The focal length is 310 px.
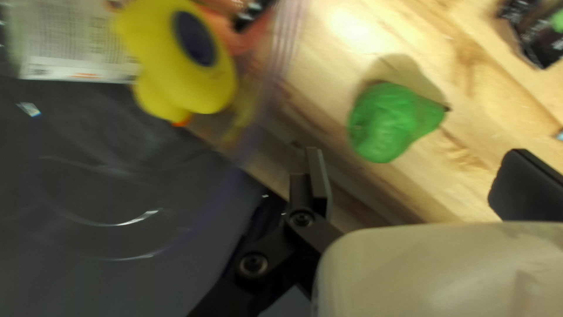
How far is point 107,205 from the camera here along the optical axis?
351 mm

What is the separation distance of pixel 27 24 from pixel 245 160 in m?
0.277

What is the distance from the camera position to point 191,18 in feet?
0.705

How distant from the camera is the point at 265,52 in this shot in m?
0.325

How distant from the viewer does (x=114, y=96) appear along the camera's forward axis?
1.353ft

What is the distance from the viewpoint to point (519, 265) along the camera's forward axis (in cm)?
6.8

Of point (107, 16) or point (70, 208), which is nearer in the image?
point (107, 16)

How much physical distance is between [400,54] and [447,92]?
0.060m

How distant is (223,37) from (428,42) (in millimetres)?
179

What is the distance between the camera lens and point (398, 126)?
0.262 m

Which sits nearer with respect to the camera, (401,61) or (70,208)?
(401,61)

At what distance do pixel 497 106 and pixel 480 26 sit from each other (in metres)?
0.080

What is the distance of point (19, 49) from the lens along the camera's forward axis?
193 millimetres

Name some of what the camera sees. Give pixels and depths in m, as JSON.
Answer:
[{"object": "green pear", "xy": [390, 123], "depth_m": 0.262}]

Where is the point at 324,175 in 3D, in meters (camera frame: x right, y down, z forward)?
(0.017, 0.005, 0.122)

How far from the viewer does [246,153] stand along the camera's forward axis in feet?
1.395

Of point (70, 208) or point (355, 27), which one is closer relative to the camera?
point (355, 27)

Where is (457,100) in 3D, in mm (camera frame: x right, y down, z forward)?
(169, -59, 300)
